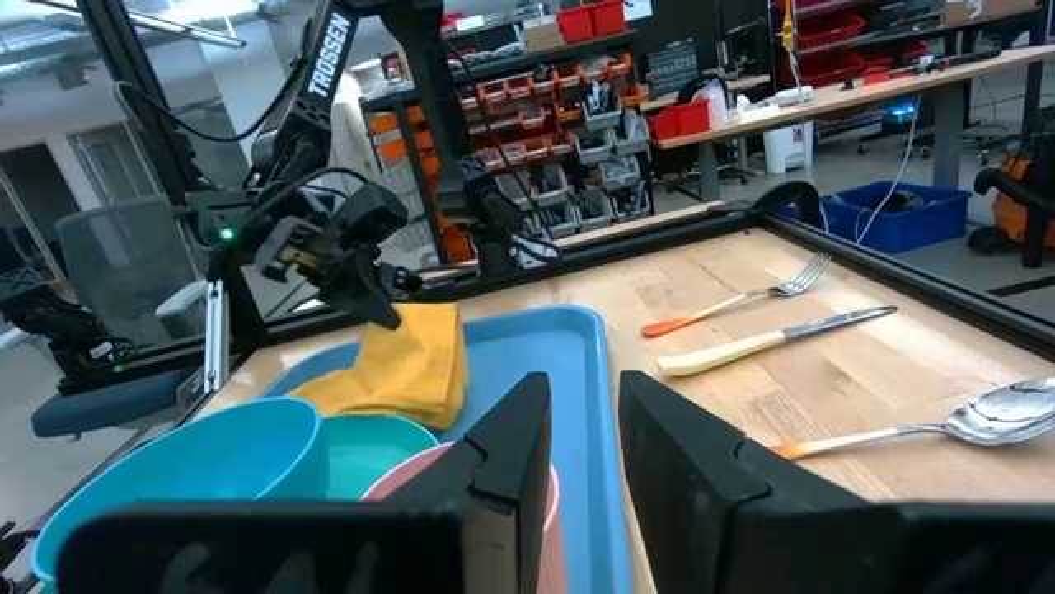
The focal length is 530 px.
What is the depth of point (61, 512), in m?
0.289
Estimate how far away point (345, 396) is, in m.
0.486
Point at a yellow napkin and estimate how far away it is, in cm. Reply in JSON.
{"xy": [404, 380], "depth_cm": 45.4}
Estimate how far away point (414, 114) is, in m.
2.487
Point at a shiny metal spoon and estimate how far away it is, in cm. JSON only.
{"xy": [1009, 414], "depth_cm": 28.5}
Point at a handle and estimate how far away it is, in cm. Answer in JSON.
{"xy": [686, 363], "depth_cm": 42.2}
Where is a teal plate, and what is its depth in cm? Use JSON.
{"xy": [375, 443], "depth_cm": 40.8}
